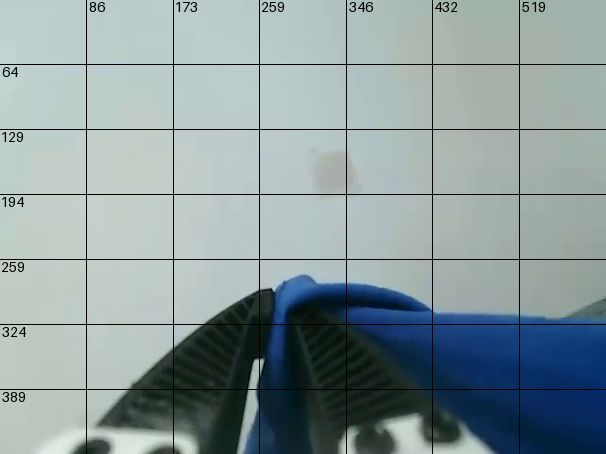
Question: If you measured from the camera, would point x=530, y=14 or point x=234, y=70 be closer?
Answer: point x=234, y=70

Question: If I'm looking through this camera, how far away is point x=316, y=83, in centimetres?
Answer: about 57.9cm

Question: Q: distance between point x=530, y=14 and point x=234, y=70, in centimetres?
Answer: about 46.3cm

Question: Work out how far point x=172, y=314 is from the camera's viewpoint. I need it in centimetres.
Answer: about 54.0cm

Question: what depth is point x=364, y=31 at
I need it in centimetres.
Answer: about 59.2cm

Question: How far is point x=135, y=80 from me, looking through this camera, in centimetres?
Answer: about 51.1cm

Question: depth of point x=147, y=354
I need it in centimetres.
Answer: about 53.5cm

